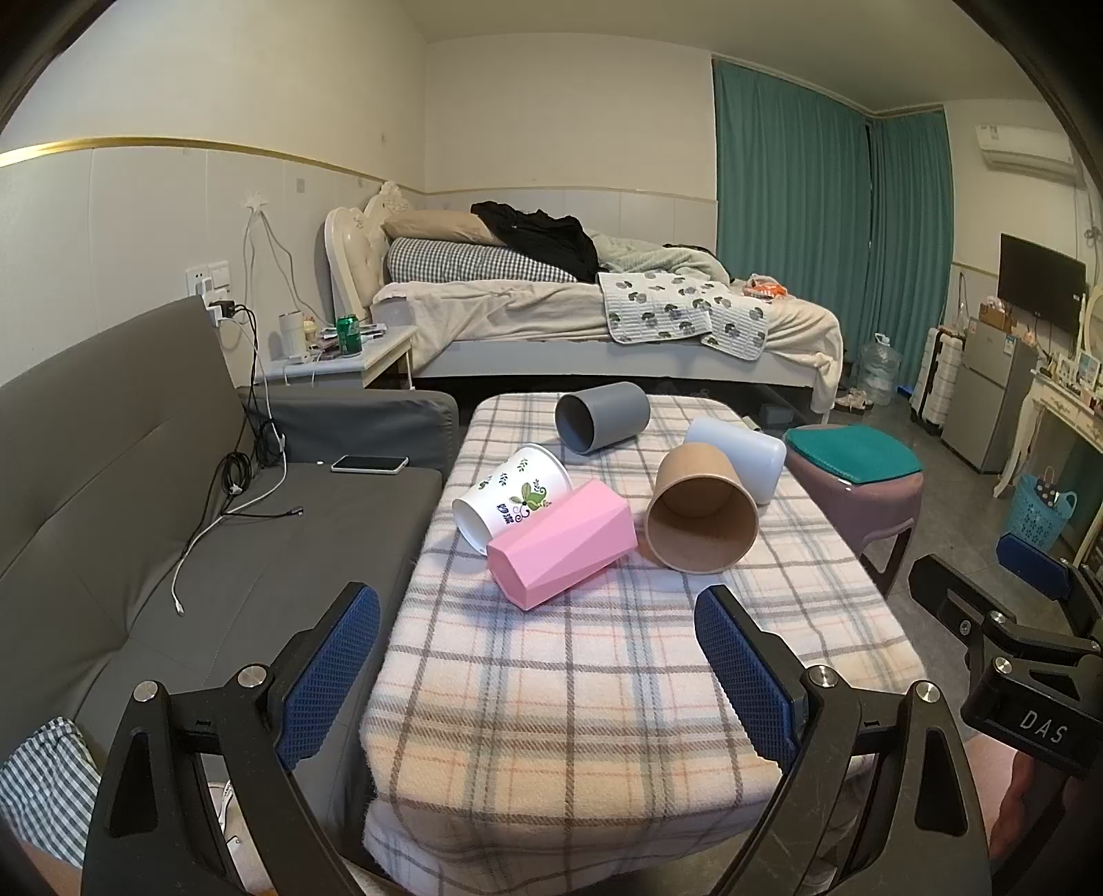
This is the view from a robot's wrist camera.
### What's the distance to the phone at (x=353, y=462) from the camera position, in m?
0.863 meters.

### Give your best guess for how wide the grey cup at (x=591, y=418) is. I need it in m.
0.066 meters

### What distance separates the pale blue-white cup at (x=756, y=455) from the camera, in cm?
The depth is 36.6 centimeters.

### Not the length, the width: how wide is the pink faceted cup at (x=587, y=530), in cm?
Close to 5.5 centimeters.

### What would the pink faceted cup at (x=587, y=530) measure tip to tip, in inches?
Roughly 4.2 inches.

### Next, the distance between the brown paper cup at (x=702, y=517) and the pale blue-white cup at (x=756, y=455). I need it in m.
Close to 0.081 meters.

